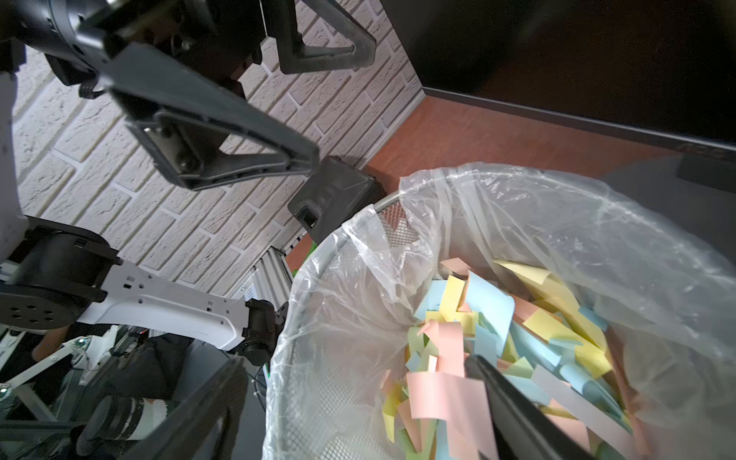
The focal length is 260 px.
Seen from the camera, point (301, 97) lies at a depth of 64.4 centimeters.
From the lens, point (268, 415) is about 17.1 centimeters away.
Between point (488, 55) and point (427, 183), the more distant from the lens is point (488, 55).
